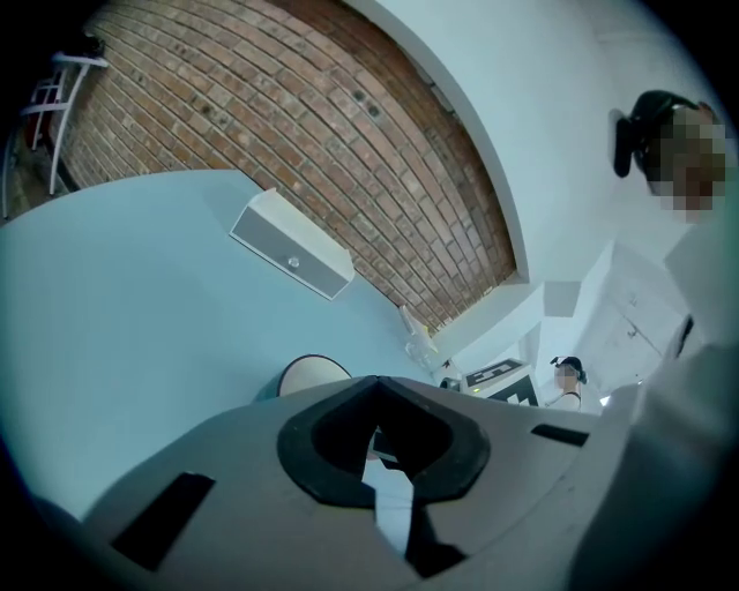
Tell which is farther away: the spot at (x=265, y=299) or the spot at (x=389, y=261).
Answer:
The spot at (x=389, y=261)
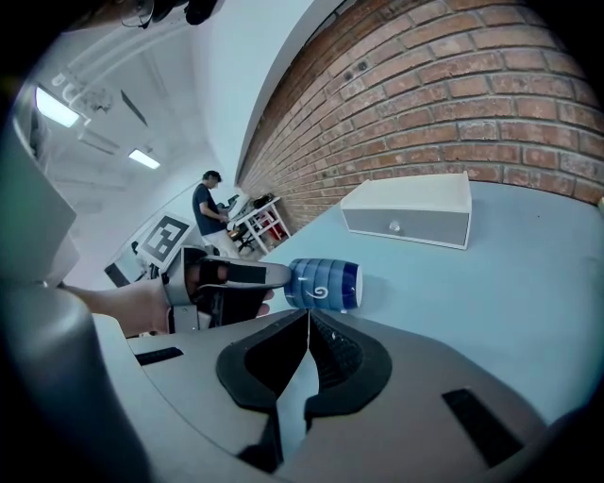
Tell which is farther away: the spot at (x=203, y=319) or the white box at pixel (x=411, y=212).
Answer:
The white box at pixel (x=411, y=212)
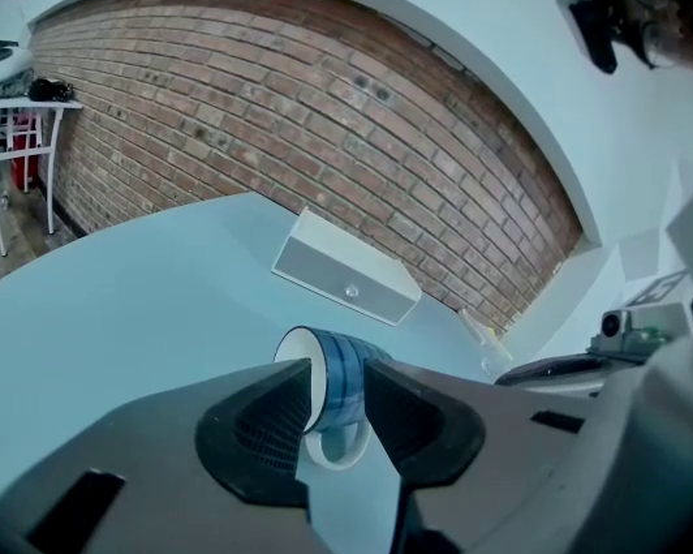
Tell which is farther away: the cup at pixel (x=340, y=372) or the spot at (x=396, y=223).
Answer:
The spot at (x=396, y=223)
